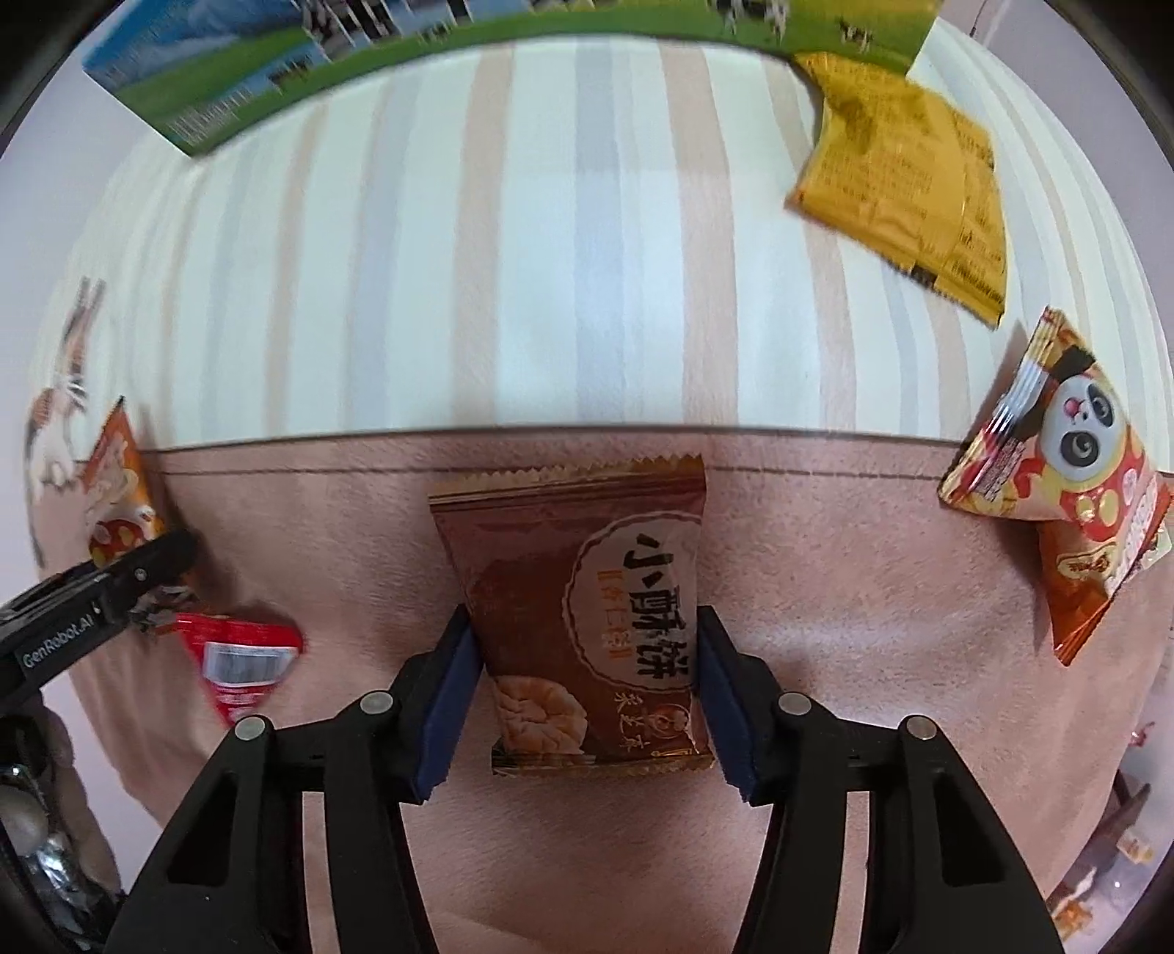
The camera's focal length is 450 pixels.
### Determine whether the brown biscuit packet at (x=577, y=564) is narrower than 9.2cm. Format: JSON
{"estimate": true}

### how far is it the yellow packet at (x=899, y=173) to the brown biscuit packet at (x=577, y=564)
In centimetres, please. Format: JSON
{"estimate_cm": 16.0}

